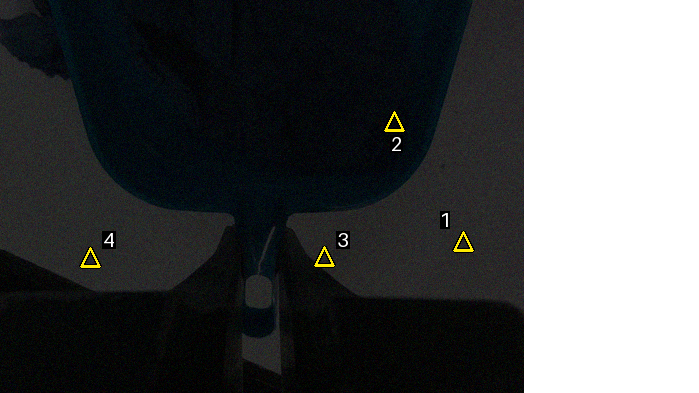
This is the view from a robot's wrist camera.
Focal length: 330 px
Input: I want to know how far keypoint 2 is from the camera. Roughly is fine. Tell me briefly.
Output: Approximately 0.13 m.
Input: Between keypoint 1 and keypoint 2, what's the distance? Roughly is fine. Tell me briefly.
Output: Approximately 0.13 m.
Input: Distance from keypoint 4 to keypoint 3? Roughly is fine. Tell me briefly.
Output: Somewhere around 0.16 m.
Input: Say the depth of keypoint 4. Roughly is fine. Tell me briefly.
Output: Estimated at 0.22 m.
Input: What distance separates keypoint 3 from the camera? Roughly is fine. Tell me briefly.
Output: I'd say 0.22 m.
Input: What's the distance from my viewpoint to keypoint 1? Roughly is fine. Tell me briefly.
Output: Close to 0.21 m.
